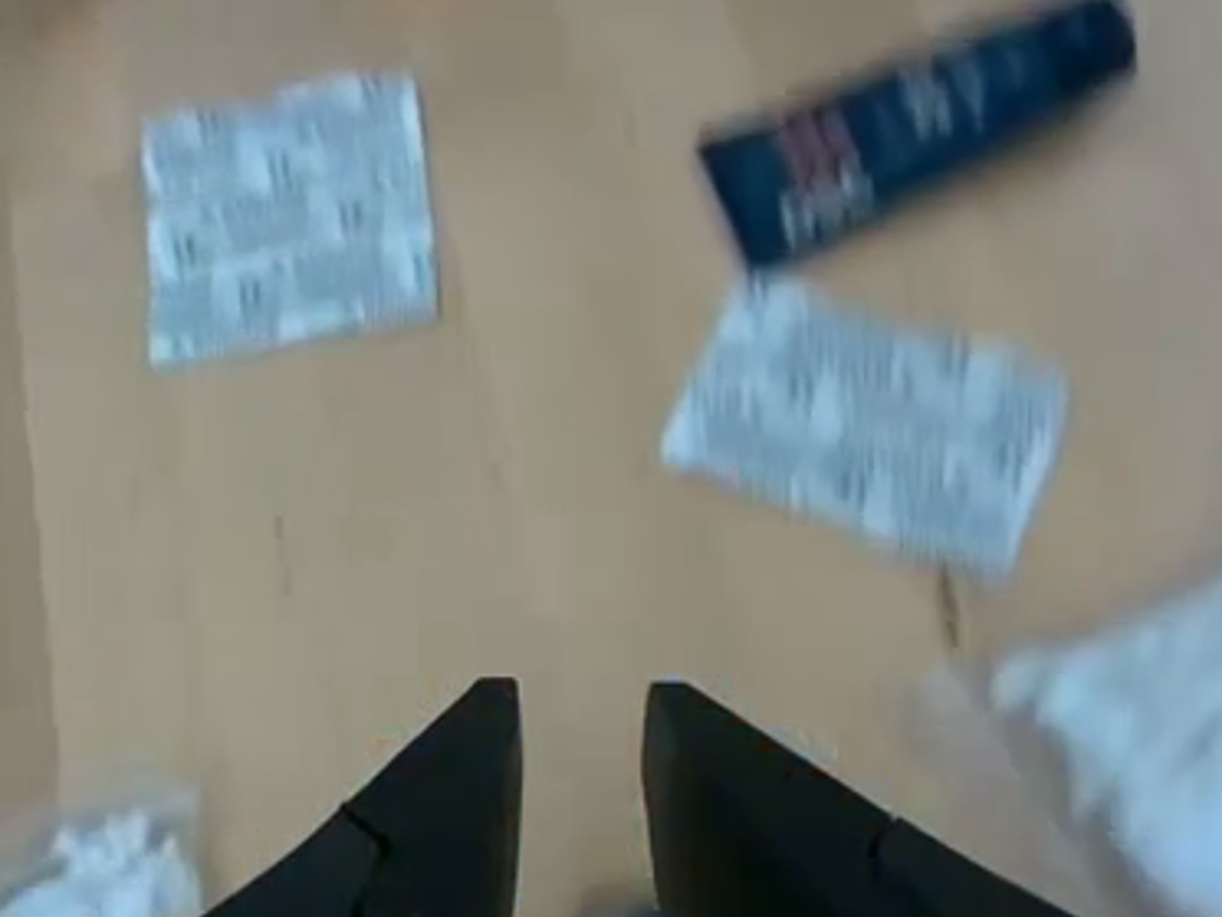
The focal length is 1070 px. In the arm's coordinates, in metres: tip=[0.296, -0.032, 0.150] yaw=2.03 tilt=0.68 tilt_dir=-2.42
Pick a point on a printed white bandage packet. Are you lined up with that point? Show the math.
Printed white bandage packet: at (875, 425)
Going straight down, the gripper lands at: (660, 807)
Gap right in the image ≈ 0.059 m
Gap up in the image ≈ 0.092 m
Image right, in the arm's axes = (cos(yaw), sin(yaw)) = (cos(2.03), sin(2.03)) = (-0.443, 0.896)
Image up, in the arm's axes = (-sin(yaw), cos(yaw)) = (-0.896, -0.443)
Move = gap right · image right + gap up · image up = 0.059 · (-0.443, 0.896) + 0.092 · (-0.896, -0.443) = (-0.109, 0.012) m
Target = tip + move = (0.296, -0.032) + (-0.109, 0.012) = (0.187, -0.020) m
Length of the move = √((-0.109)² + 0.012²) = 0.110 m
Lined up (within 0.02 m)? 0.110 ≥ 0.02, so no
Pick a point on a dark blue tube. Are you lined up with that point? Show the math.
Dark blue tube: at (816, 169)
Going straight down, the gripper lands at: (660, 807)
Gap right in the image ≈ 0.049 m
Gap up in the image ≈ 0.161 m
Image right, in the arm's axes = (cos(yaw), sin(yaw)) = (cos(2.03), sin(2.03)) = (-0.443, 0.896)
Image up, in the arm's axes = (-sin(yaw), cos(yaw)) = (-0.896, -0.443)
Move = gap right · image right + gap up · image up = 0.049 · (-0.443, 0.896) + 0.161 · (-0.896, -0.443) = (-0.166, -0.027) m
Target = tip + move = (0.296, -0.032) + (-0.166, -0.027) = (0.130, -0.059) m
Length of the move = √((-0.166)² + (-0.027)²) = 0.168 m
Lined up (within 0.02 m)? 0.168 ≥ 0.02, so no
